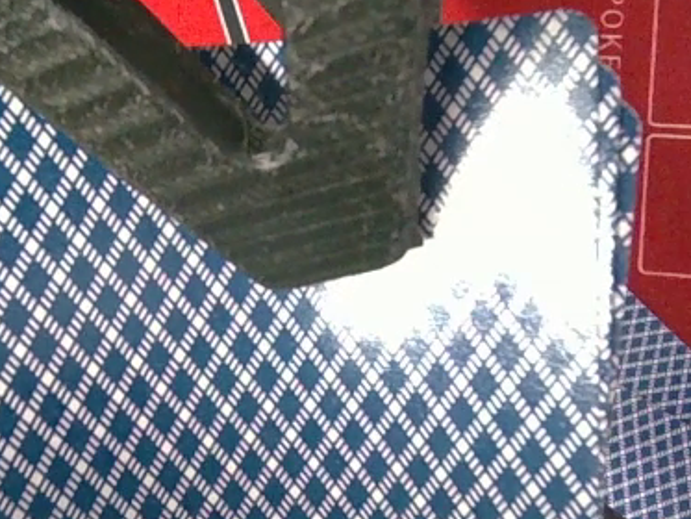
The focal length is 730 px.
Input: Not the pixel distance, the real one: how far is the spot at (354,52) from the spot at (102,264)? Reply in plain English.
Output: About 2.9 centimetres, straight-line.
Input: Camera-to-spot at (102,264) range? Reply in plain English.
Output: 6.3 centimetres, roughly.
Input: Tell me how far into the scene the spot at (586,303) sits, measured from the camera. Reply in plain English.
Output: I'd estimate 6.5 centimetres.
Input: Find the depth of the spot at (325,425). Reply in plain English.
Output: The spot at (325,425) sits about 6.6 centimetres away.
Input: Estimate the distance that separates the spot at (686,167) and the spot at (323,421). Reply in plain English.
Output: It's about 15.6 centimetres.
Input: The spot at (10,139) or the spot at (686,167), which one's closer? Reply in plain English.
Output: That would be the spot at (10,139).
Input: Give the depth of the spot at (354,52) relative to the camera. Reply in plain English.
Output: Depth: 5.2 centimetres.
